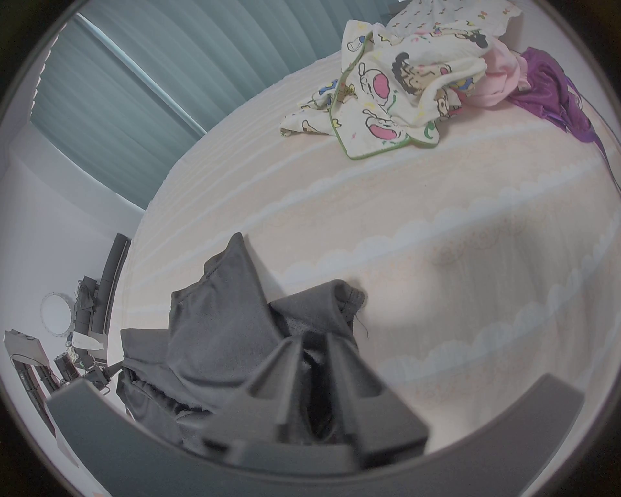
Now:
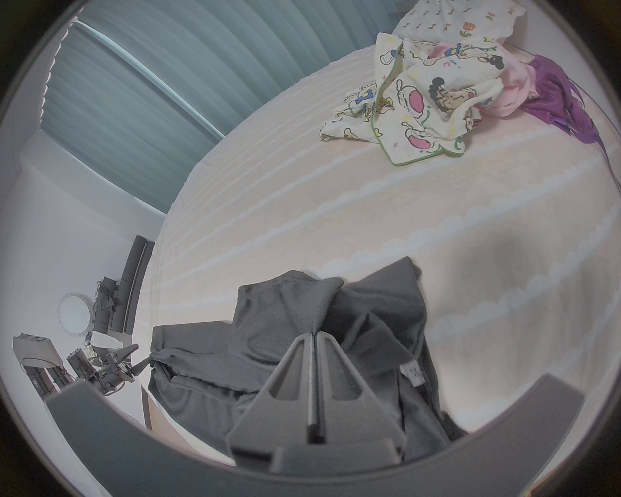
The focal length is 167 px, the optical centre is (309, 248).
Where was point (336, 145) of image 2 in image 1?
[295, 140]
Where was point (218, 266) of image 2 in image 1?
[173, 271]
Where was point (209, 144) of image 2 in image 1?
[191, 141]
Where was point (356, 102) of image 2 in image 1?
[320, 93]
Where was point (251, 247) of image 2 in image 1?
[199, 252]
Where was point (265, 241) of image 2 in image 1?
[212, 246]
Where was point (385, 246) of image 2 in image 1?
[325, 257]
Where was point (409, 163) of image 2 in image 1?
[368, 157]
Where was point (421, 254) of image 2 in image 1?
[368, 270]
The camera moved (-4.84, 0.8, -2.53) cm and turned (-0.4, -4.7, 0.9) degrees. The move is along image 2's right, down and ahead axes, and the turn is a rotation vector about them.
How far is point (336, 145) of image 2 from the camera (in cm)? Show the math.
Same point in image 1: (295, 140)
Lens distortion: too large to triangulate
Estimated depth: about 24.6 cm
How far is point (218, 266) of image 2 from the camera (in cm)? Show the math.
Same point in image 1: (173, 271)
Lens distortion: too large to triangulate
Estimated depth: about 28.2 cm
